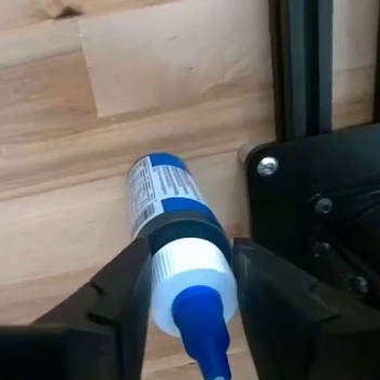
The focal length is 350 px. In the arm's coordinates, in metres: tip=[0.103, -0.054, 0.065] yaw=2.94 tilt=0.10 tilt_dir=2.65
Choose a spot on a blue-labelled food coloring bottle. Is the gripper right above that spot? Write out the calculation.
Blue-labelled food coloring bottle: pixel (172, 229)
Spot straight below the gripper: (192, 251)
Offset right in the picture ≈ -0.006 m
Offset up in the picture ≈ 0.006 m
Picture right, in the arm's axes = (cos(yaw), sin(yaw)) = (cos(2.94), sin(2.94)) = (-0.980, 0.200)
Picture up, in the arm's axes = (-sin(yaw), cos(yaw)) = (-0.200, -0.980)
Move = offset right * picture right + offset up * picture up = -0.006 * (-0.980, 0.200) + 0.006 * (-0.200, -0.980) = (0.005, -0.007) m
New position = tip + move = (0.103, -0.054) + (0.005, -0.007) = (0.108, -0.061) m
Distance to move = sqrt(0.005^2 + (-0.007)^2) = 0.009 m
Lined up (within 0.02 m)? 0.009 < 0.02, so yes
